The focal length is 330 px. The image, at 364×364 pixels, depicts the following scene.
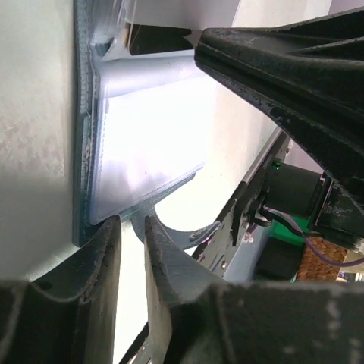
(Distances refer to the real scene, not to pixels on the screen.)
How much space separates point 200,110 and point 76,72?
108 mm

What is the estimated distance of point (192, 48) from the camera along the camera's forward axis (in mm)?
161

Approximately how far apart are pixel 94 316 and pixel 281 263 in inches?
30.24

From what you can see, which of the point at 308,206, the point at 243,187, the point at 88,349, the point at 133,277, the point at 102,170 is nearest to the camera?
the point at 88,349

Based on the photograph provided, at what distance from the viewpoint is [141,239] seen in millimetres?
185

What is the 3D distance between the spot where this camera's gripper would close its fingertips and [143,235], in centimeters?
3.8

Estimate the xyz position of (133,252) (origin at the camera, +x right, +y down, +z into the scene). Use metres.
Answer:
(-0.028, 0.040, 0.183)

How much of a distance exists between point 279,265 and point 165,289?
29.72 inches

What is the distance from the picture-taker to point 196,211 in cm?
26.5

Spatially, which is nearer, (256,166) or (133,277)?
(133,277)

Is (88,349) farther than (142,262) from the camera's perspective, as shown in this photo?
No

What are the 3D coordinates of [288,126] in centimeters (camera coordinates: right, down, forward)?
(3.6, -1.9, 11.7)

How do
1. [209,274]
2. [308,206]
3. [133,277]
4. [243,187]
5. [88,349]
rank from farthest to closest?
[308,206] → [243,187] → [133,277] → [209,274] → [88,349]

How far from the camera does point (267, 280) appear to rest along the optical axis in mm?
777

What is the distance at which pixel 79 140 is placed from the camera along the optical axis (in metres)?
0.11

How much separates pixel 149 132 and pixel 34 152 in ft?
0.22

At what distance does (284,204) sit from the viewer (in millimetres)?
433

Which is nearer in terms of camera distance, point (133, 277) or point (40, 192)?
point (40, 192)

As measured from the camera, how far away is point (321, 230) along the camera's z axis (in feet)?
1.31

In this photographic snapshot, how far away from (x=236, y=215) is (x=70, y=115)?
29.8 centimetres

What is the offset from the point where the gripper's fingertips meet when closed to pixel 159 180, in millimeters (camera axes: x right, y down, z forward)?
(10, -19, 31)

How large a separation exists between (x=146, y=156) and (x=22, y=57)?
83mm

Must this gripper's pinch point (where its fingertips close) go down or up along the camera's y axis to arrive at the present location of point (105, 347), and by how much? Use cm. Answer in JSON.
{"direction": "down", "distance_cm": 2.5}

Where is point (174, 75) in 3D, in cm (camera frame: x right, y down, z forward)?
(-0.4, -5.1, 15.7)

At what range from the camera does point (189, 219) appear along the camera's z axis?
0.841 ft

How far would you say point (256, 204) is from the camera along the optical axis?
41.6 cm

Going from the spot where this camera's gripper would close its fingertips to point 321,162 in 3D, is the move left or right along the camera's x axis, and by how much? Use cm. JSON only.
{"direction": "right", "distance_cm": 6.8}
